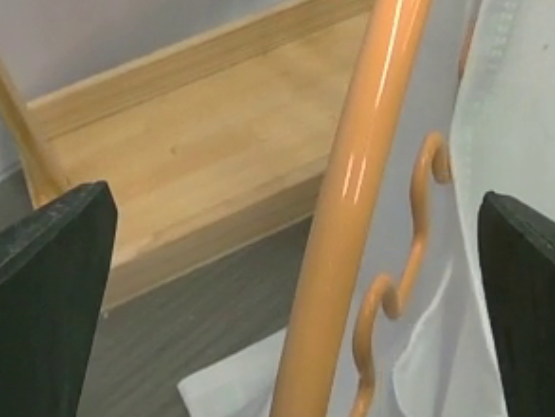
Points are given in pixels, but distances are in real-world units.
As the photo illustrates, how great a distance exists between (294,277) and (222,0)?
368 millimetres

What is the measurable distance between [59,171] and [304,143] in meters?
0.23

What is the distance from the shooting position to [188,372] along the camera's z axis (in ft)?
2.01

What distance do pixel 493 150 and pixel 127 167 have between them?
56.3 centimetres

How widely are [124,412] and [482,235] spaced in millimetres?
504

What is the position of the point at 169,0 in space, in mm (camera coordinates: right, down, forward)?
(-119, -228, 800)

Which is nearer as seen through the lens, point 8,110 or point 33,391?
point 33,391

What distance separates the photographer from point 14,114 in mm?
576

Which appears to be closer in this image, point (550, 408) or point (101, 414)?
point (550, 408)

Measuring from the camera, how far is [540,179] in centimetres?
23.0

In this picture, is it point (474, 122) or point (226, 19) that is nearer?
point (474, 122)

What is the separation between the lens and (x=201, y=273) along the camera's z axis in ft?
2.18

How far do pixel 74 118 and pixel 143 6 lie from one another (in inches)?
5.47

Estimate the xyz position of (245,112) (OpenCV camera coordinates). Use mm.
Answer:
(-33, -100, 767)

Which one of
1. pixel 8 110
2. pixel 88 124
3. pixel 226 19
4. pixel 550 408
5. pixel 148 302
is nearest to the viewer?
pixel 550 408

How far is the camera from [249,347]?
0.62m

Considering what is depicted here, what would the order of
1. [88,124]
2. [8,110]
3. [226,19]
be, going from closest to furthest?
[8,110] < [88,124] < [226,19]

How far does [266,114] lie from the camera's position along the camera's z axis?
2.495 ft

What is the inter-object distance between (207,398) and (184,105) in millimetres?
319

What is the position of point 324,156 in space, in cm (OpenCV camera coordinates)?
(4.6, -5.1, 71.7)

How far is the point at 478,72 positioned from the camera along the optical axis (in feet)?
0.69

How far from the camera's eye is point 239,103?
77.5cm

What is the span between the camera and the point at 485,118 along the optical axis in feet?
0.71
